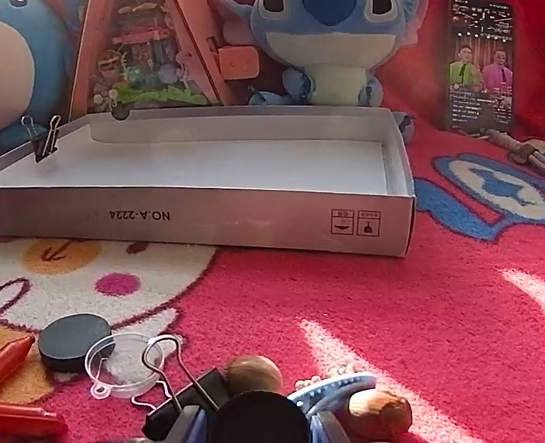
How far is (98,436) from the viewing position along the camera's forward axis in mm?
169

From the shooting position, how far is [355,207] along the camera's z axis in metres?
0.28

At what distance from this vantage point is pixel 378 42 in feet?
1.56

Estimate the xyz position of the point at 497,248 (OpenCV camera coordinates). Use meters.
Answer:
(0.134, 0.013, 0.295)

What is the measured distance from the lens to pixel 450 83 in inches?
21.58

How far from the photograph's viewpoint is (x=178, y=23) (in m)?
0.47

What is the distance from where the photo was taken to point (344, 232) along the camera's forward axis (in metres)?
0.28

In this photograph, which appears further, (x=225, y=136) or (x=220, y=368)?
(x=225, y=136)

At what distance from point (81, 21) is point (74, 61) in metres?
0.06

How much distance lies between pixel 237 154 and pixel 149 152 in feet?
0.28

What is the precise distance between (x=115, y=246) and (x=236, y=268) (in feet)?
0.26

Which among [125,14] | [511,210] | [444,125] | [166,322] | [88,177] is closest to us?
[166,322]

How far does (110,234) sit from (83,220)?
19 millimetres

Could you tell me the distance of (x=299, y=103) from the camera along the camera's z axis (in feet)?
1.63

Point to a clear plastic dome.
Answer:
(122, 370)

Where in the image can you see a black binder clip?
(184,401)

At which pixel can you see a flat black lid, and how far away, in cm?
(258,438), 13.8 cm

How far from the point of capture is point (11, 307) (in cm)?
24.3

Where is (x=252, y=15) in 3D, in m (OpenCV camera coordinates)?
(-0.018, -0.206, 0.499)

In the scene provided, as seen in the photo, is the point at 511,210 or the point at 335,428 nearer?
the point at 335,428
